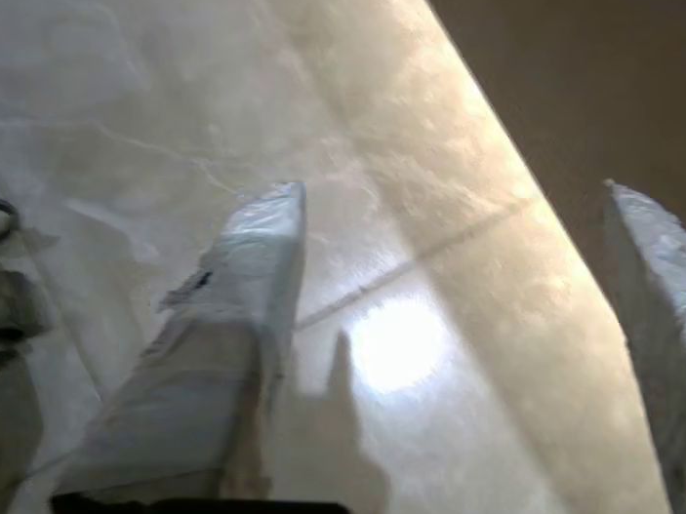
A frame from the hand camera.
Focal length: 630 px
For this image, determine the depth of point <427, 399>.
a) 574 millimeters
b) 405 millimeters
a)
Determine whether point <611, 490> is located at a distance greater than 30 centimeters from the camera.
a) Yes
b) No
a)
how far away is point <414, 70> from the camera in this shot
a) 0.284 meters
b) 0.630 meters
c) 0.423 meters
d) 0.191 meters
b)
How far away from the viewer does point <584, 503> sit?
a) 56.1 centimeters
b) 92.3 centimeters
a)
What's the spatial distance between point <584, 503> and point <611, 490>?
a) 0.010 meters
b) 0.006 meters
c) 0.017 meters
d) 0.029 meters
d)
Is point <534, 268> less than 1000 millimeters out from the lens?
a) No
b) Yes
b)
